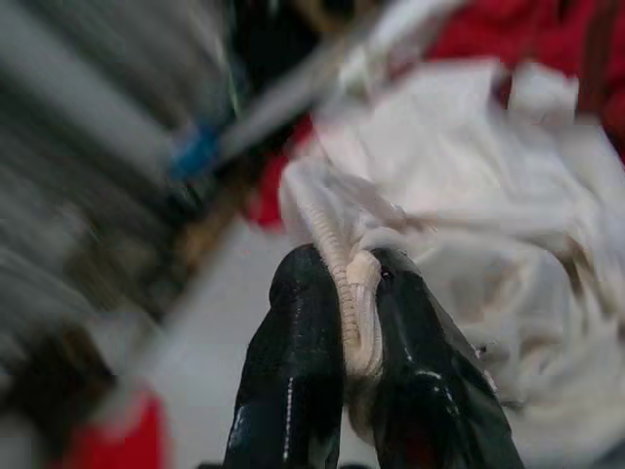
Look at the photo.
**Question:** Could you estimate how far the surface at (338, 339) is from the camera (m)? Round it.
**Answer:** Approx. 0.06 m.

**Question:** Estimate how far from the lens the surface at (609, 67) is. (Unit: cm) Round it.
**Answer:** Approx. 22 cm.

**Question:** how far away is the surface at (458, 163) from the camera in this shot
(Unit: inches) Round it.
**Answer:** Approx. 11 in.

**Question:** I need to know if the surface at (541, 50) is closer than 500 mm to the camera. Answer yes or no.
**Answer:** Yes.

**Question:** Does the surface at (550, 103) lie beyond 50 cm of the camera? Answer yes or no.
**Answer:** No.

